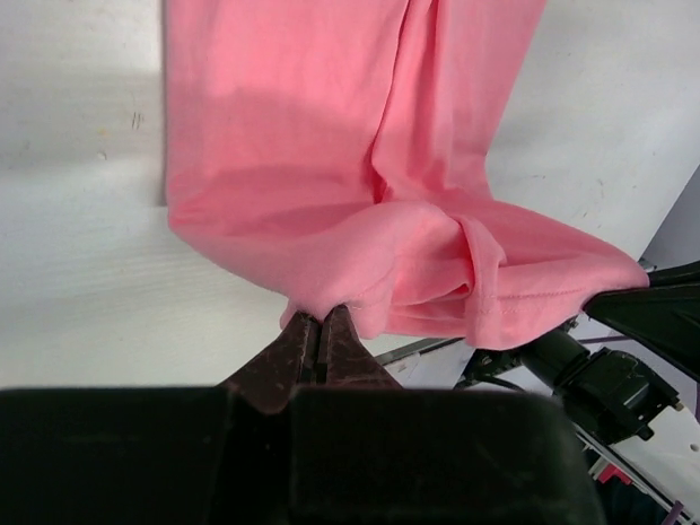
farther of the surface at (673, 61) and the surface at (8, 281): The surface at (673, 61)
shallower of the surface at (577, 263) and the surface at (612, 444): The surface at (577, 263)
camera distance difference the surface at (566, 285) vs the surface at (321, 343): 10.4 centimetres
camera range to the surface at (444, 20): 22.0 centimetres
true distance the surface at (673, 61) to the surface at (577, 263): 29.8 centimetres
